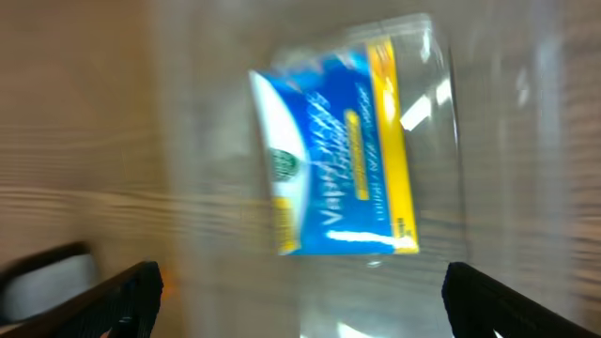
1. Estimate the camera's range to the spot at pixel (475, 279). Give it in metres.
0.078
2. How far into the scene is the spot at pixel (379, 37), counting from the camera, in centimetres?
18.6
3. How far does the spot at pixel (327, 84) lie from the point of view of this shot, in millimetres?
166
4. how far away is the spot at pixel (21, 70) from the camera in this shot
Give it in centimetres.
29.1
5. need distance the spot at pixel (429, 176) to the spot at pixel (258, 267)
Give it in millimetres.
138
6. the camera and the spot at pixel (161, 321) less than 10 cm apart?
Nope
